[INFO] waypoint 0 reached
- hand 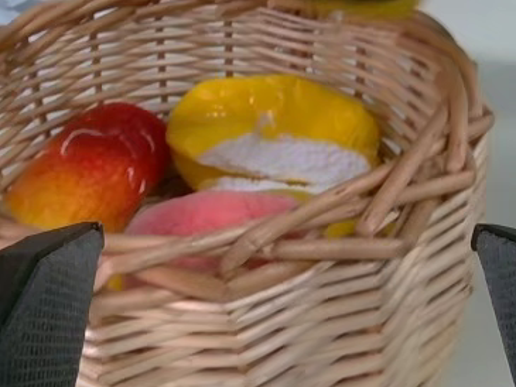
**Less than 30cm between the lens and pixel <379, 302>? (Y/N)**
Y

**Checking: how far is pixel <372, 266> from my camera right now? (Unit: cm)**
13.1

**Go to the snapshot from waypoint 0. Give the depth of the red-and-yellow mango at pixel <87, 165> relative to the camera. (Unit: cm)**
23.5

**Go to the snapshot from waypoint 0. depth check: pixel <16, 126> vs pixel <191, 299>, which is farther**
pixel <16, 126>

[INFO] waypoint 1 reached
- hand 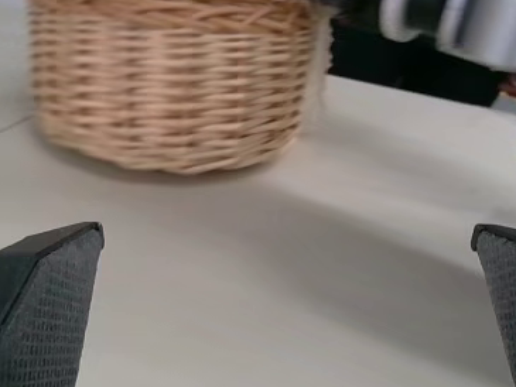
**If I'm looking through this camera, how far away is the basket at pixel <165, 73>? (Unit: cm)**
31.6

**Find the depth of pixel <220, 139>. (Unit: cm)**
34.5

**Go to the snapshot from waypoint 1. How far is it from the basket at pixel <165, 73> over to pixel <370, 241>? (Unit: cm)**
15.2

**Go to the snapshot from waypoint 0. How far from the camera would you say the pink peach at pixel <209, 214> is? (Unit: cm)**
19.5

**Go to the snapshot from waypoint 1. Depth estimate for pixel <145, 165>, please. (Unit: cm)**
33.7

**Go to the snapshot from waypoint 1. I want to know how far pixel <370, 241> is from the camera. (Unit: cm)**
32.4

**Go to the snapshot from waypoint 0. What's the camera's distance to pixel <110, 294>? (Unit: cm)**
12.2

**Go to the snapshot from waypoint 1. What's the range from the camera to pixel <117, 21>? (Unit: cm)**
30.8

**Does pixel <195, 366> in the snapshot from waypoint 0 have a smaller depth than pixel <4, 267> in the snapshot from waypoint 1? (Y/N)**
N

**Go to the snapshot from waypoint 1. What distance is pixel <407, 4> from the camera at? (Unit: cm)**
32.2

